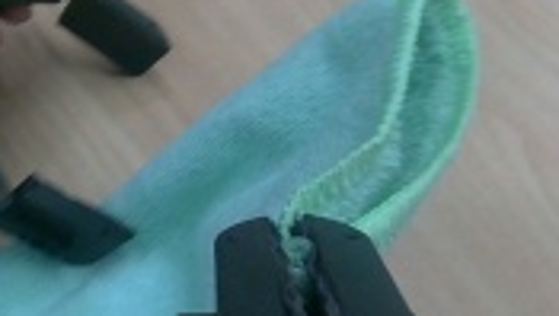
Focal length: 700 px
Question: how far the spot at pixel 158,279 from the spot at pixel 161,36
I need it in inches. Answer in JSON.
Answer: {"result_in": 4.2}

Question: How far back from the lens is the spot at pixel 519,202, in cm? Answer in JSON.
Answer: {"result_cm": 25.8}

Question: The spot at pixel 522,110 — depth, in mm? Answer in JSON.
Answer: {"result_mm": 287}

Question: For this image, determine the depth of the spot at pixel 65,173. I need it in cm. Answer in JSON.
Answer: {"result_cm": 25.8}

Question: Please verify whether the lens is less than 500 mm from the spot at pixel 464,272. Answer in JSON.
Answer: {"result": true}

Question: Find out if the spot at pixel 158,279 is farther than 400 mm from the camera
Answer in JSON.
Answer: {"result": false}

